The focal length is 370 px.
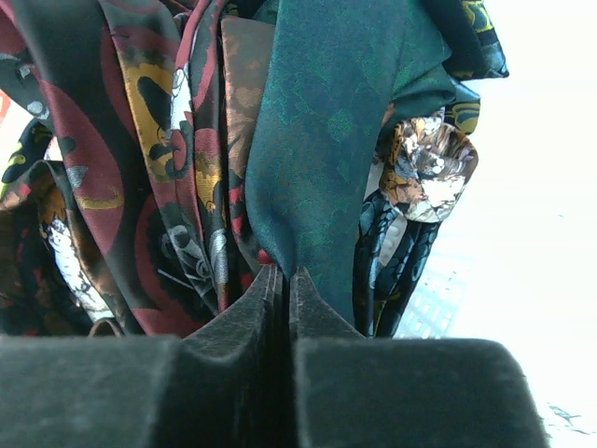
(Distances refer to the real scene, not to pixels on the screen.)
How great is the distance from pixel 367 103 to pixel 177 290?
0.368 ft

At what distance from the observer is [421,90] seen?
17.9 centimetres

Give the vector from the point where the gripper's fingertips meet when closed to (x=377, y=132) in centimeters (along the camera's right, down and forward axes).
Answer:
(3.8, -6.0, 0.7)

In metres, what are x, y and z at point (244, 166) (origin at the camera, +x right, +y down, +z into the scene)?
(-0.021, -0.023, 0.139)

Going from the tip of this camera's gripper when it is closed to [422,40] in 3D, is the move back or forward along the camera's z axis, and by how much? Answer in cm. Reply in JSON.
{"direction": "forward", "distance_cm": 2.1}

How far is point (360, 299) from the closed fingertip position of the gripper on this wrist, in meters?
0.062

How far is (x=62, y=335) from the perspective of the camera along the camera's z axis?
189 mm

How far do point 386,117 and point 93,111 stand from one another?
13.1 centimetres

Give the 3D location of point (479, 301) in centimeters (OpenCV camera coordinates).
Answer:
(11.1, 4.6, 22.6)

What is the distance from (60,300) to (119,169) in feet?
0.332

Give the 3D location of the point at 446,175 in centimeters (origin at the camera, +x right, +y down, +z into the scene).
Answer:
(6.7, -2.4, 16.9)

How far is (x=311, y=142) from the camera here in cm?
14.1

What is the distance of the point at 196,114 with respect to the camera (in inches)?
5.84

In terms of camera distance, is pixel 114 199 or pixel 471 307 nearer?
pixel 114 199

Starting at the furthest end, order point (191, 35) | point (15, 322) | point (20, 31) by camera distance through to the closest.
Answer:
1. point (15, 322)
2. point (191, 35)
3. point (20, 31)

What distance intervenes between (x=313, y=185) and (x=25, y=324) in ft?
0.531

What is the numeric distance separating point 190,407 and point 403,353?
0.028 meters

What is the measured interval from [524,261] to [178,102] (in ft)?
0.700

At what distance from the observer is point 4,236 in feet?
0.595

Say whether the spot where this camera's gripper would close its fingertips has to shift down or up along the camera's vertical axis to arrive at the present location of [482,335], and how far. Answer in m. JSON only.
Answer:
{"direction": "down", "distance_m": 0.048}

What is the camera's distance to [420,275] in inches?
7.57

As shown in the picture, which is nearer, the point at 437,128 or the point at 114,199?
the point at 114,199

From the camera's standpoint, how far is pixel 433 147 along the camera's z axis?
0.180m

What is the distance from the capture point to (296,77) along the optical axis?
0.454ft

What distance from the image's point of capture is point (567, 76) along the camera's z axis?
0.225 m

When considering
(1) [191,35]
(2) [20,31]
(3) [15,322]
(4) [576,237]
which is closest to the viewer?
(2) [20,31]

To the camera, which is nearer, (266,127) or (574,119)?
(266,127)
